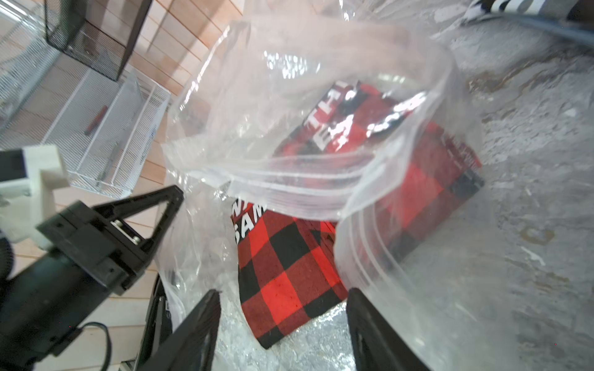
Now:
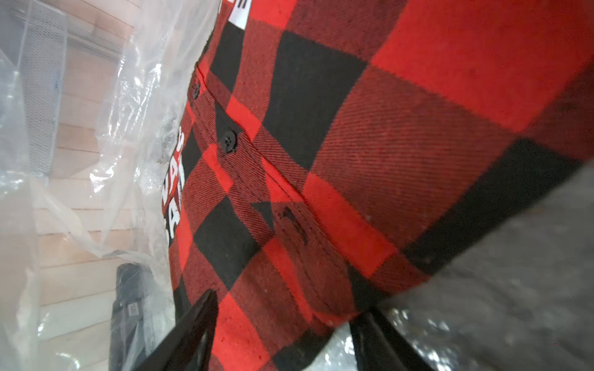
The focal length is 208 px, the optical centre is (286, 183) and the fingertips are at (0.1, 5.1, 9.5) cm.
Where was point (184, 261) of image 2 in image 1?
[256, 251]
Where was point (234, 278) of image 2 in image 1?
[290, 264]
